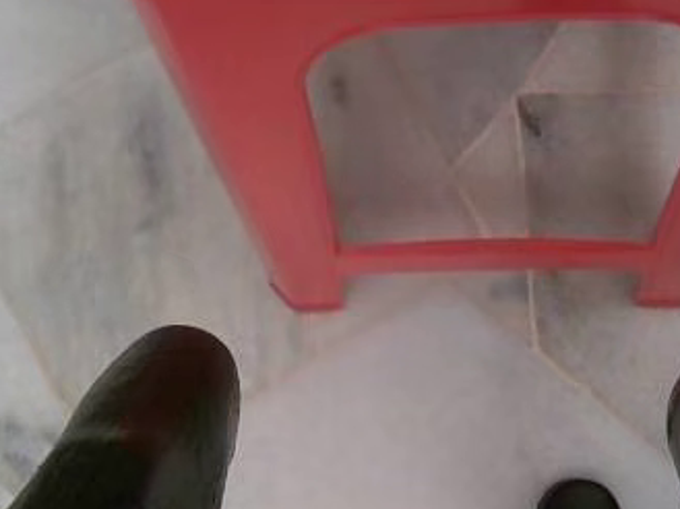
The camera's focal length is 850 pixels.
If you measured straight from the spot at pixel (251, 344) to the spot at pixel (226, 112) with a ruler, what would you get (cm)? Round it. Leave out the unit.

36

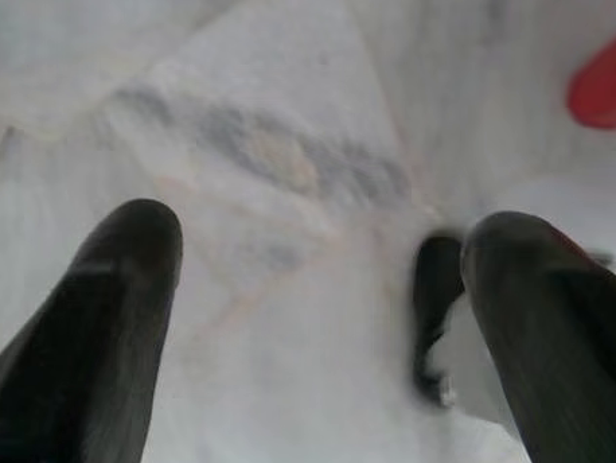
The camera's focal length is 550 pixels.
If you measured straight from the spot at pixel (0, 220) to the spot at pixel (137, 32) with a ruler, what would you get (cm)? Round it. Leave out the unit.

31

